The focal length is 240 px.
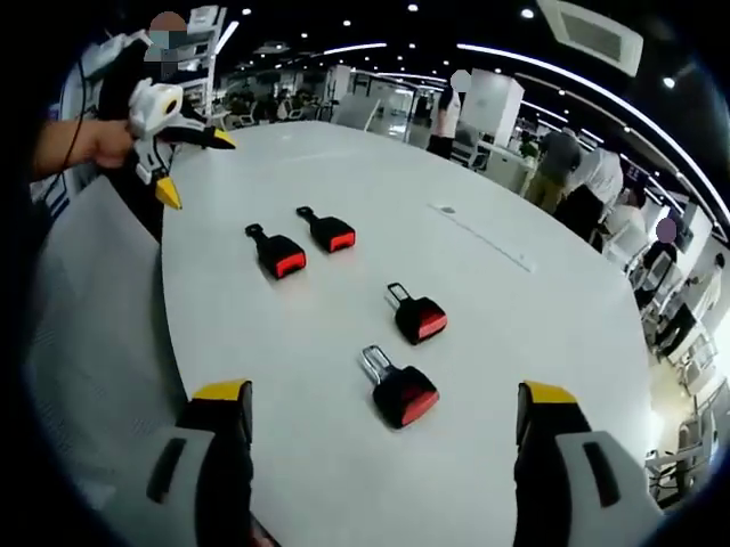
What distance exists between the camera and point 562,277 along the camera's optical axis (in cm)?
47.6

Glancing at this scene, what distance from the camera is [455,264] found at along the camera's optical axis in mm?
408

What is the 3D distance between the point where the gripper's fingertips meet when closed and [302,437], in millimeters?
115

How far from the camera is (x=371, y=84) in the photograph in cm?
447.5

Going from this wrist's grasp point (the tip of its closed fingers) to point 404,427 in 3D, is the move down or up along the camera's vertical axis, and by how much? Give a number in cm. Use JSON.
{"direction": "down", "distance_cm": 8.0}

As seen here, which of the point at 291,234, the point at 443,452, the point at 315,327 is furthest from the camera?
the point at 291,234

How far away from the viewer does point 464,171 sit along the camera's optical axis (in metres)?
1.004

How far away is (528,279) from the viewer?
43.0cm

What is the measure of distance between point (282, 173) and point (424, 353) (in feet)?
2.000

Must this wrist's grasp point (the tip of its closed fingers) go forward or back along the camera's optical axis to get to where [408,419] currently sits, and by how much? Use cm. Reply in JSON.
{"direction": "forward", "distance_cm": 6.3}

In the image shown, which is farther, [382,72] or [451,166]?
[382,72]

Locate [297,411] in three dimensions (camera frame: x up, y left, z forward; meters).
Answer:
(-0.123, 0.070, 0.193)

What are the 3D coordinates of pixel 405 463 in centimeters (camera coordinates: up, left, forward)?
(-16.7, -3.0, 17.2)

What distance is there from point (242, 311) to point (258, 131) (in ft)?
4.674

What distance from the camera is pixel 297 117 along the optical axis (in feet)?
14.659

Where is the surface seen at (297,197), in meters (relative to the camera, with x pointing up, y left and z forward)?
(0.182, 0.168, 0.500)

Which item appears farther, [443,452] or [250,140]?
[250,140]

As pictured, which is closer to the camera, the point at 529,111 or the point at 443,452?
the point at 443,452

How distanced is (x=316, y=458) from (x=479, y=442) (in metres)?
0.163

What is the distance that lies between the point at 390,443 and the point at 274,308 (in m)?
0.201

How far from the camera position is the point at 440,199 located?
0.632 m

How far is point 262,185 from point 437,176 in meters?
0.613

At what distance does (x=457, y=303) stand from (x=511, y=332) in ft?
0.319

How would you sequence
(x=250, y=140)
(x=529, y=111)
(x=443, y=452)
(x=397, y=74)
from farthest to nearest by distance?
1. (x=397, y=74)
2. (x=529, y=111)
3. (x=250, y=140)
4. (x=443, y=452)

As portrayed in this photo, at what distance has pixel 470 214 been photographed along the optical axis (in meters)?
0.597

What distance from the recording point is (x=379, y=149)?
101.2 cm

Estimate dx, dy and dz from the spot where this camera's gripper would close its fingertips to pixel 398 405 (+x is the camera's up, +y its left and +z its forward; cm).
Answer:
(-4.9, -1.9, 6.6)
